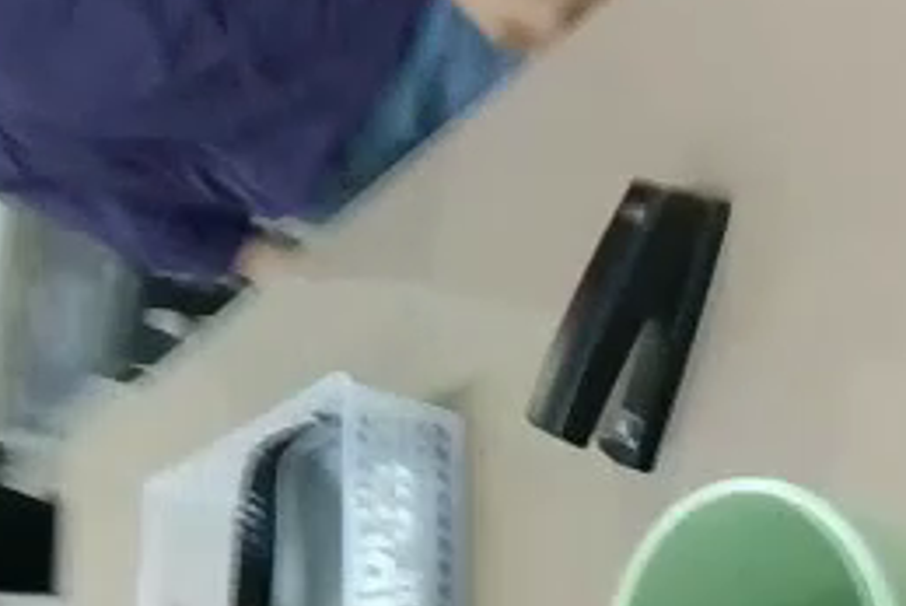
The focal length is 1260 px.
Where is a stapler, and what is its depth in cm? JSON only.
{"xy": [627, 327], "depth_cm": 49.7}
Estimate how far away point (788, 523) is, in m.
0.29
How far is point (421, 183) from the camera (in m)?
0.72
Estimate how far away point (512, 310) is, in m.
0.63
